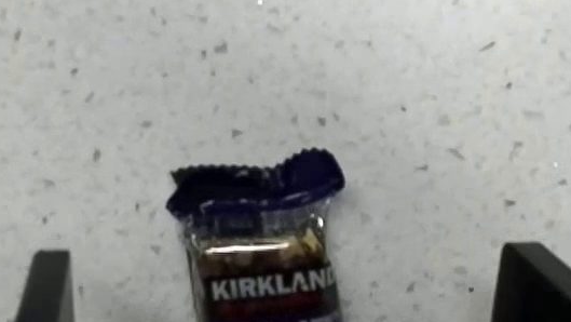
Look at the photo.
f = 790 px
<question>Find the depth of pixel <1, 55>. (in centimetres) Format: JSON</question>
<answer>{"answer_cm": 19.2}</answer>
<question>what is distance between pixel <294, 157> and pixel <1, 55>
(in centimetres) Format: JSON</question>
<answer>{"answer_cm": 7.8}</answer>
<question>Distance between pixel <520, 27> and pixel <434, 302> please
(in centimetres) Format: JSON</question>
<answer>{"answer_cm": 7.1}</answer>
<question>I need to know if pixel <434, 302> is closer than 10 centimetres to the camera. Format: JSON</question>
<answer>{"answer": false}</answer>
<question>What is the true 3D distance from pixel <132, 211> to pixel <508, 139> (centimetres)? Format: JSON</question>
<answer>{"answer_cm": 9.5}</answer>
